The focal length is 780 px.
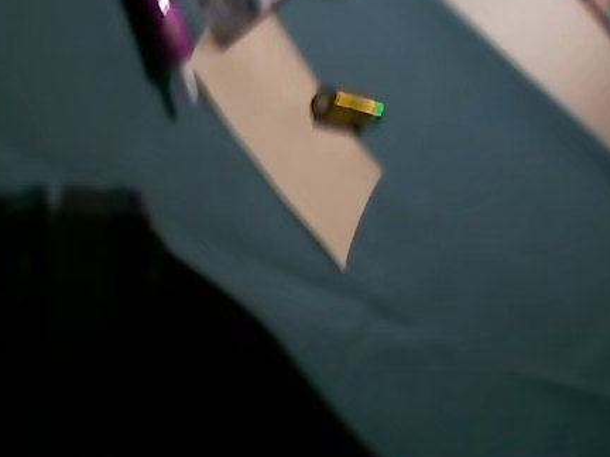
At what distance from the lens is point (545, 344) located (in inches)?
22.97

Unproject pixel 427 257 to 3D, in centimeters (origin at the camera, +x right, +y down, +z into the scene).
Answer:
(6.4, 1.8, 47.2)

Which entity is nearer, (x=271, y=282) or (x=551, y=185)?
(x=271, y=282)

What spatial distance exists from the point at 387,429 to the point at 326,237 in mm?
102

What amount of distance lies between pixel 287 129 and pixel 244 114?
0.102ft

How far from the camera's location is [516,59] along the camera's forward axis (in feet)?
2.087

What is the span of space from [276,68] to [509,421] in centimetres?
27.3

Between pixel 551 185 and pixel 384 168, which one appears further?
pixel 551 185

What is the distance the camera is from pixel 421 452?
1.400 feet

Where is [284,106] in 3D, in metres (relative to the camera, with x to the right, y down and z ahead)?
(-0.012, -0.058, 0.386)

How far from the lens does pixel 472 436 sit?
0.477m

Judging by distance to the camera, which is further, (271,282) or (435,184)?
(435,184)

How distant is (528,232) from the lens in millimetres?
596

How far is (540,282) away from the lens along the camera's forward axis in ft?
1.963

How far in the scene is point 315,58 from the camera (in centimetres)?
41.6

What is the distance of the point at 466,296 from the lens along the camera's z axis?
1.649 ft

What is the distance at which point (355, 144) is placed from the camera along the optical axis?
431 mm

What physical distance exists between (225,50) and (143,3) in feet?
0.184

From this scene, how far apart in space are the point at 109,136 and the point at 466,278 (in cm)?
28.3

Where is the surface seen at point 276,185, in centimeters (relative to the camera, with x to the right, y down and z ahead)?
(-1.5, -1.9, 36.7)

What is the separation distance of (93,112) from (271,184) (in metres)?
0.106
